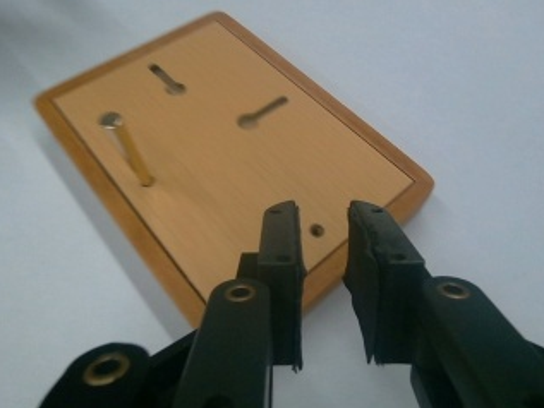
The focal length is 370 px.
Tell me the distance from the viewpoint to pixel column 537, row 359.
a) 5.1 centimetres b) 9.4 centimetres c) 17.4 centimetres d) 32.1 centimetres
a
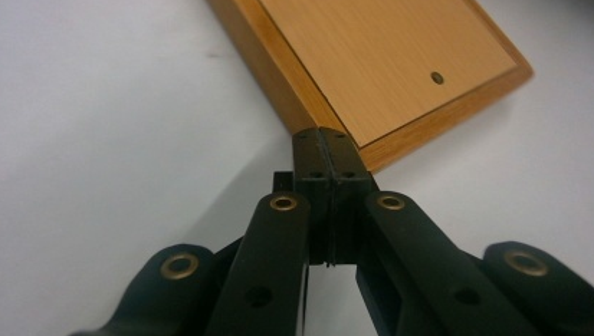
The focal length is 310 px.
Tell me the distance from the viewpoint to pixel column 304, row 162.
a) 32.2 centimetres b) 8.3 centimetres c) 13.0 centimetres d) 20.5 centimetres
b
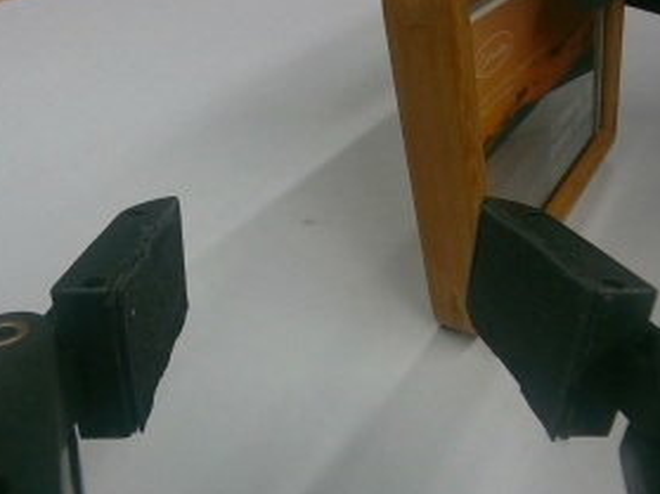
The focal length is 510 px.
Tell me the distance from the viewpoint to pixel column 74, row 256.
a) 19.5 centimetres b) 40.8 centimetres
a
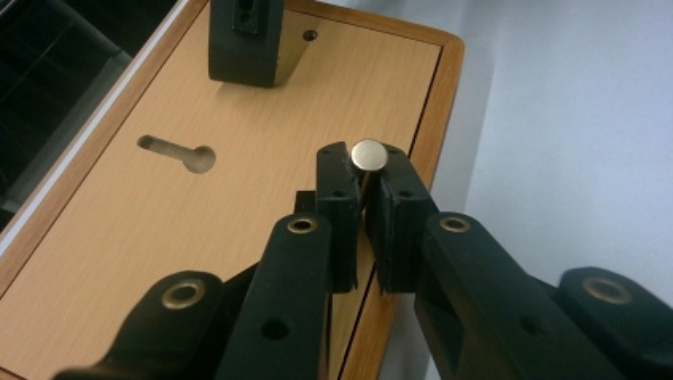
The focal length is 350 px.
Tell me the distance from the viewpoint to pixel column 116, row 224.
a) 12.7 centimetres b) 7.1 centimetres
a
